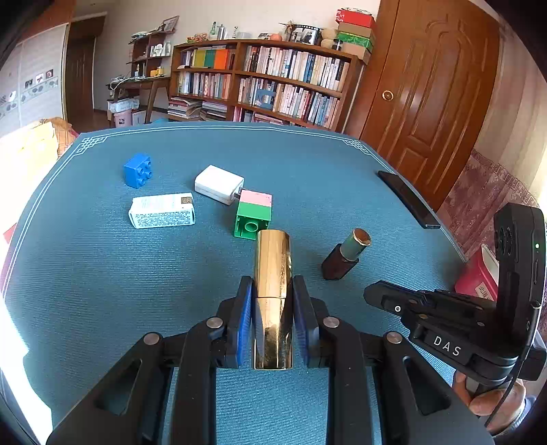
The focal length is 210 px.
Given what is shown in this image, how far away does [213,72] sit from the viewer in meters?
1.316

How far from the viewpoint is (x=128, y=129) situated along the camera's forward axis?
35.1 centimetres

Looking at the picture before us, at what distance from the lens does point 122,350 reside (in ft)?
0.352

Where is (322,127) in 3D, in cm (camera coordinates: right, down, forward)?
(33.1, -63.2, 118.1)

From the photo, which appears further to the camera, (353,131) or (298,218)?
(353,131)

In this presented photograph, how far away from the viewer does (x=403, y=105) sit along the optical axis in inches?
36.88

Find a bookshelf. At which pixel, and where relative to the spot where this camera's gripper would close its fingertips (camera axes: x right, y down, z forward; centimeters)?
(267, 82), offset (-2.0, -103.3, 105.7)

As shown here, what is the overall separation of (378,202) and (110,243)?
0.380 meters

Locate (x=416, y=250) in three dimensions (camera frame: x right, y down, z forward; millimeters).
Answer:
(214, 32, 252)

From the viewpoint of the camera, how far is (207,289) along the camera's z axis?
0.163 meters

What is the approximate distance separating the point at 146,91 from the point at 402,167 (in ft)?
9.890

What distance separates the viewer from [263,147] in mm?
371

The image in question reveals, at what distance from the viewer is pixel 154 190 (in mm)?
229

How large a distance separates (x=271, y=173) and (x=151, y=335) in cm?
27.6

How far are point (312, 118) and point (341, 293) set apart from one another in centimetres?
128.2

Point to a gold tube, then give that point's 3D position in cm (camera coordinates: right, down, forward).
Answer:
[274, 270], at (0.2, 2.3, 11.1)

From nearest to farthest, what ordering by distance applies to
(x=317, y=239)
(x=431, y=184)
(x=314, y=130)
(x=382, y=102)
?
(x=317, y=239)
(x=314, y=130)
(x=382, y=102)
(x=431, y=184)

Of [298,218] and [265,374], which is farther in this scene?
[298,218]

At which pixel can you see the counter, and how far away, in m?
(103,274), 0.142 m

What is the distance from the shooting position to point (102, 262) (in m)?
0.149
